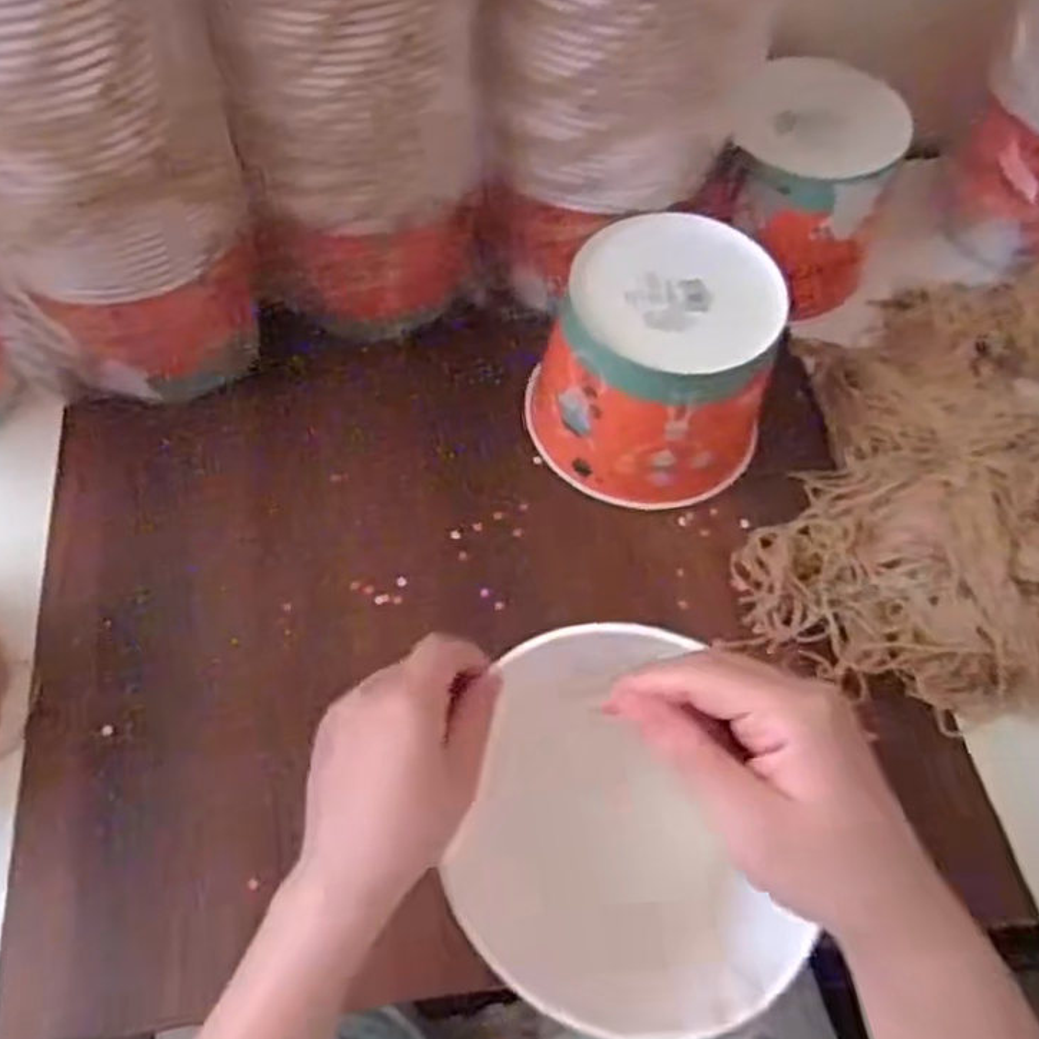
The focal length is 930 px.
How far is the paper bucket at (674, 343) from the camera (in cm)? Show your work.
Edges: (708, 217), (612, 506)
Actual size ≈ 19.8 cm
Size in the image = √((708 − 612)² + (506 − 217)²) = 305 px
Depth = focal length × actual size ÷ size in the image = 930 × 19.8 ÷ 305 = 60.4 cm
